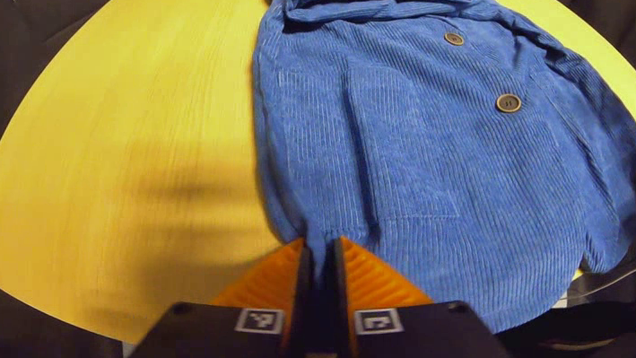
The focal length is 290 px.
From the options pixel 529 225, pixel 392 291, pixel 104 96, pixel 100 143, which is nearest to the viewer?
pixel 392 291

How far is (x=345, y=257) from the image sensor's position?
0.123 metres

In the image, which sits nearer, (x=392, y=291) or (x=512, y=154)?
(x=392, y=291)

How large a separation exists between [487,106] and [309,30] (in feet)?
0.629

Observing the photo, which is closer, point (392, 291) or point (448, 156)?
point (392, 291)

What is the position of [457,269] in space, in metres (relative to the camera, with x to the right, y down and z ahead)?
(0.075, 0.058, 0.137)

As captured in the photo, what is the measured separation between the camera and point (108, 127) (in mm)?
203

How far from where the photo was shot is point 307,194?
0.545ft

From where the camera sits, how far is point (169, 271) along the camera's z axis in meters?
0.147

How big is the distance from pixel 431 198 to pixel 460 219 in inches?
0.93

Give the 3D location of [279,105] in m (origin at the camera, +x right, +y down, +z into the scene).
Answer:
(-0.028, -0.061, 0.202)

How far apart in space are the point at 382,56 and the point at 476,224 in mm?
183

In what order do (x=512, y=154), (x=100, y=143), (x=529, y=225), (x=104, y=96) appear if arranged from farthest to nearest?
(x=104, y=96) → (x=100, y=143) → (x=512, y=154) → (x=529, y=225)

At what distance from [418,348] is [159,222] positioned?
0.164 m

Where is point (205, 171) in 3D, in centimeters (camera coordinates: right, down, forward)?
(-7.4, -0.4, 18.1)

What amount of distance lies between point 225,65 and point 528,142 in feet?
0.876

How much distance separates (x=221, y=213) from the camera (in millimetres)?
166

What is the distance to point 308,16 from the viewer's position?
9.48 inches

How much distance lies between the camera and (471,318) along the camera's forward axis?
0.228ft

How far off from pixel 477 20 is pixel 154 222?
41.8cm

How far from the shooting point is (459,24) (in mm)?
263

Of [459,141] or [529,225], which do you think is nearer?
[529,225]

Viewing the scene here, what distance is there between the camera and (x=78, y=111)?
8.50 inches
